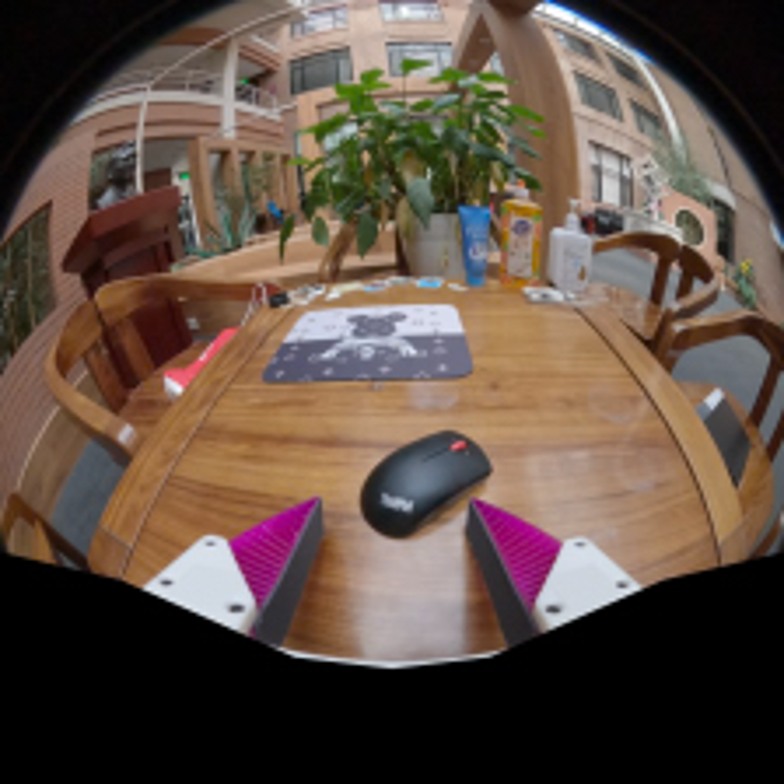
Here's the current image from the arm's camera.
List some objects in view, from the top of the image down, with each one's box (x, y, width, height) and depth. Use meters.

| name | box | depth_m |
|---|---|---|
| yellow bottle | [500, 182, 42, 105] | 0.460 |
| white pump bottle | [546, 200, 46, 94] | 0.492 |
| blue tube | [458, 206, 32, 81] | 0.495 |
| gray mouse pad | [262, 304, 210, 78] | 0.395 |
| red book | [164, 329, 74, 70] | 0.582 |
| black computer mouse | [360, 430, 134, 106] | 0.193 |

